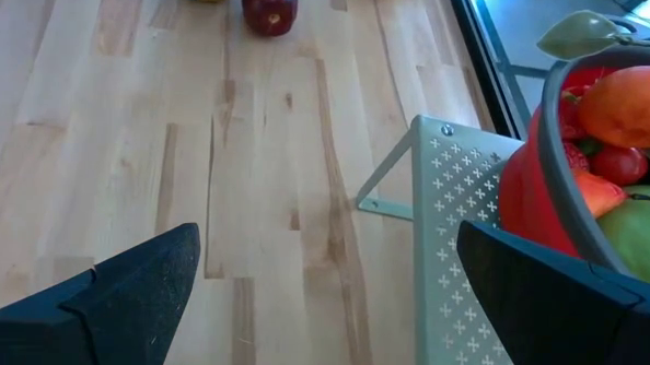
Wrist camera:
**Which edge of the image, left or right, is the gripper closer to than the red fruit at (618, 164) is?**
Left

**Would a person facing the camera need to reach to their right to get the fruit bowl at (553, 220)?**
No

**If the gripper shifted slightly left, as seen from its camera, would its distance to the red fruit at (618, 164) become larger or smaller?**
Larger

